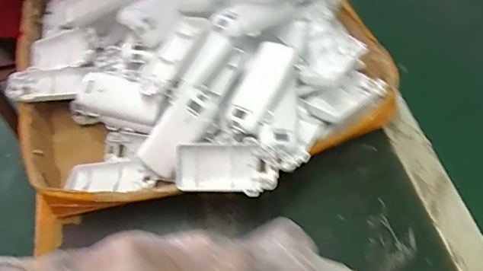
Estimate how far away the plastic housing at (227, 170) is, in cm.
41.9
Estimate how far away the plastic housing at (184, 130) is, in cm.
43.1
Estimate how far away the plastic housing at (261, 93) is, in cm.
43.4
